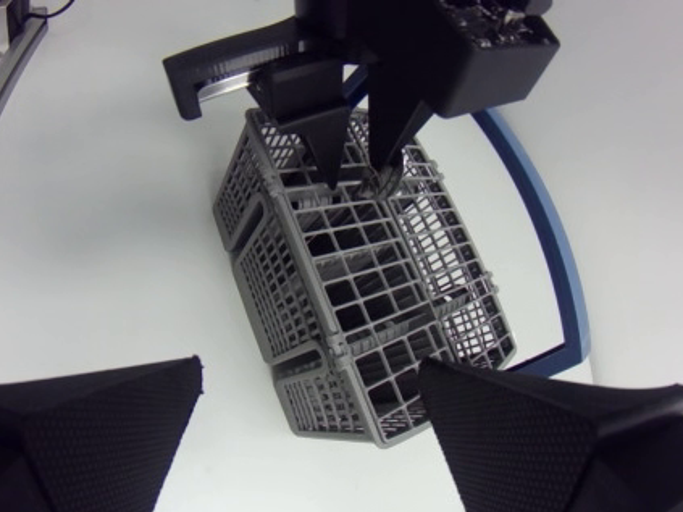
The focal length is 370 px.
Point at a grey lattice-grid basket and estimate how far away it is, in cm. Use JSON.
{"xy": [364, 280], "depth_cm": 21.6}
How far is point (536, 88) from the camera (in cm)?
62.5
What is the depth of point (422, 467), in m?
0.31
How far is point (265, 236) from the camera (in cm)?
23.7
